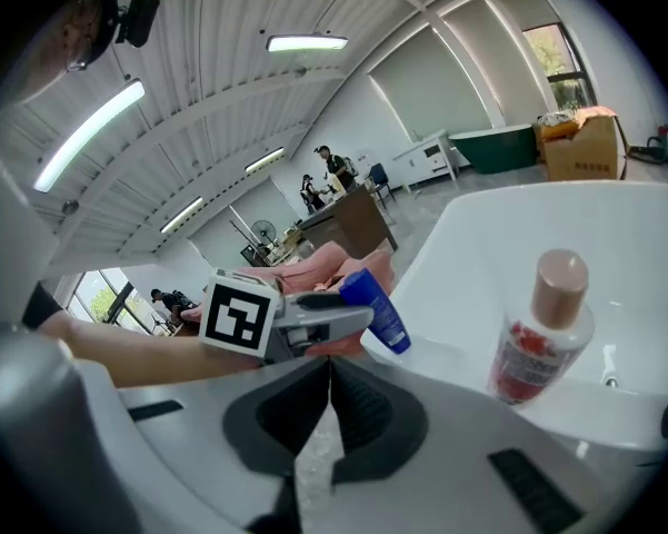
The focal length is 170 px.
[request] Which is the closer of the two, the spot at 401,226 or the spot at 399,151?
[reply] the spot at 401,226
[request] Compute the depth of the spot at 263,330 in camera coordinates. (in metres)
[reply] roughly 0.15 metres
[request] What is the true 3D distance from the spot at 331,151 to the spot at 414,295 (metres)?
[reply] roughly 5.19 metres
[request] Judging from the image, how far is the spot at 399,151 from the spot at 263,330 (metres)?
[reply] roughly 4.33 metres
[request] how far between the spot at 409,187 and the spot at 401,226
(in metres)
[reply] roughly 1.91 metres
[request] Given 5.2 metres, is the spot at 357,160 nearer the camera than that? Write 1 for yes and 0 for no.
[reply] 1
